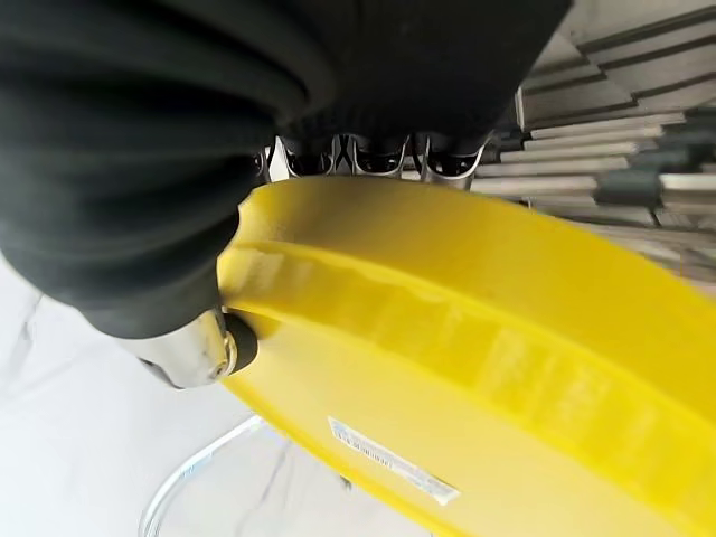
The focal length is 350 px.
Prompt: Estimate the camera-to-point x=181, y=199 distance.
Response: 47 millimeters

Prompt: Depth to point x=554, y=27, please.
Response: 53 millimeters

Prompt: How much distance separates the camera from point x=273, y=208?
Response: 92 millimeters

